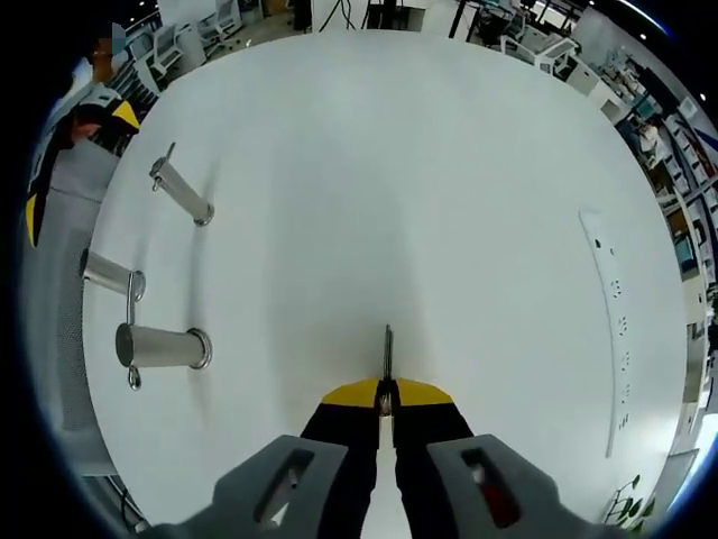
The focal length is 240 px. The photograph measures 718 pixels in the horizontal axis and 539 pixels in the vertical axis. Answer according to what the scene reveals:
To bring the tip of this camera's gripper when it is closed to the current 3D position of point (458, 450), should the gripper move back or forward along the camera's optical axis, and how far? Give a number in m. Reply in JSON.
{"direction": "back", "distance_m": 0.074}

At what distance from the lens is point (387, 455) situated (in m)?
0.11

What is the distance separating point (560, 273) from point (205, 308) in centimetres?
27.4

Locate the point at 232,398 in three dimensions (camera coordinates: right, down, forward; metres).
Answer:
(-0.089, 0.078, 0.116)

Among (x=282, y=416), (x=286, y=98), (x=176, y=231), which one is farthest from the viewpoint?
(x=286, y=98)

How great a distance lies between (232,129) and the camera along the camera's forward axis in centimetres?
17.2

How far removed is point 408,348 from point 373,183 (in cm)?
11.5

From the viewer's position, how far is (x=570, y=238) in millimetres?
169

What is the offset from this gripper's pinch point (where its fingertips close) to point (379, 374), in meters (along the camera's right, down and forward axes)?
(-0.001, -0.004, 0.003)

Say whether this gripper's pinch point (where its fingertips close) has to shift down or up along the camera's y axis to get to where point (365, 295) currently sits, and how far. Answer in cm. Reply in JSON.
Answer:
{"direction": "up", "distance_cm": 4.9}

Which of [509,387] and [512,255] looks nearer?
[509,387]

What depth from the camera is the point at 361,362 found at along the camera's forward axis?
130 mm

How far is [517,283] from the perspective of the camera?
151mm

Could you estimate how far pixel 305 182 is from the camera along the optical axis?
0.16 metres

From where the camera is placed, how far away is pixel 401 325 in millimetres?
138

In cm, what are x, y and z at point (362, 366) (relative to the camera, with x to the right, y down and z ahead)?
(-0.7, 5.3, 13.0)

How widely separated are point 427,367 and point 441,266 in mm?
64

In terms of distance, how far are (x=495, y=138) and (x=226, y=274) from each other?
0.27 meters

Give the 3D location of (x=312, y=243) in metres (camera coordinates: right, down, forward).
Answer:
(-0.039, -0.020, 0.147)

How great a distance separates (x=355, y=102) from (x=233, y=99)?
155mm

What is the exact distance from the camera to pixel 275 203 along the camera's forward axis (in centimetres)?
15.3

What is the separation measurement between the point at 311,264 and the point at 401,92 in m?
0.21

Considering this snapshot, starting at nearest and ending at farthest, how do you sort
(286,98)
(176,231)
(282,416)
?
(282,416) → (176,231) → (286,98)

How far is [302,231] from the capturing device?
148 mm

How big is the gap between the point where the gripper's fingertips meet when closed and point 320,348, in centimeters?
4.0

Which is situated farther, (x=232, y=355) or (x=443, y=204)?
(x=443, y=204)

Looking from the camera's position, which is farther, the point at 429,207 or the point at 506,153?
the point at 506,153
